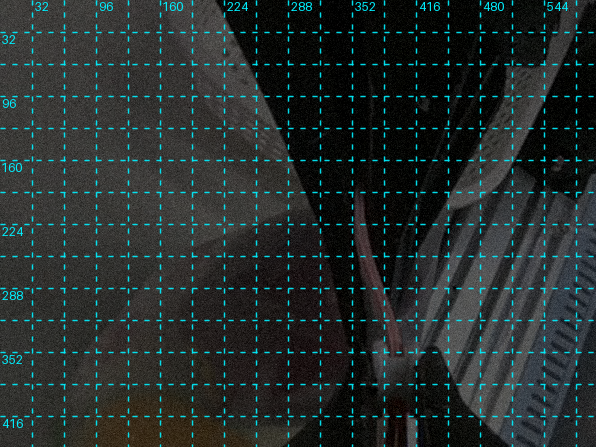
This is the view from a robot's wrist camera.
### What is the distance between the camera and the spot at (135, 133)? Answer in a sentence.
Judging by eye, the spot at (135, 133) is 482 mm from the camera.

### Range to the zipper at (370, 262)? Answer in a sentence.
Along the camera's viewing axis, the zipper at (370, 262) is 161 mm out.

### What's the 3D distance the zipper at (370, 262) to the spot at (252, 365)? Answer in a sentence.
The direct distance between the zipper at (370, 262) and the spot at (252, 365) works out to 97 mm.

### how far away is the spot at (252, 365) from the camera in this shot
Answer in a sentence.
The range from the camera to the spot at (252, 365) is 243 mm.

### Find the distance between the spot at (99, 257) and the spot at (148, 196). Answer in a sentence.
From the spot at (99, 257) to the spot at (148, 196) it is 50 mm.

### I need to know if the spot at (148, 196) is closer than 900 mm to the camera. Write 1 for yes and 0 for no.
1

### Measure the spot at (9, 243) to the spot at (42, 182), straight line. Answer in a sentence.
Going straight from the spot at (9, 243) to the spot at (42, 182) covers 42 mm.

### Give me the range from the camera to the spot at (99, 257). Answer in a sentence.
The distance between the lens and the spot at (99, 257) is 447 mm.

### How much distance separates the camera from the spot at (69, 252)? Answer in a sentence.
The spot at (69, 252) lies at roughly 443 mm from the camera.

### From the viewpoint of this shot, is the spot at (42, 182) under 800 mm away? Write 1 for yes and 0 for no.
1

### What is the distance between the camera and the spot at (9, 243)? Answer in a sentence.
Measured from the camera, the spot at (9, 243) is 437 mm away.

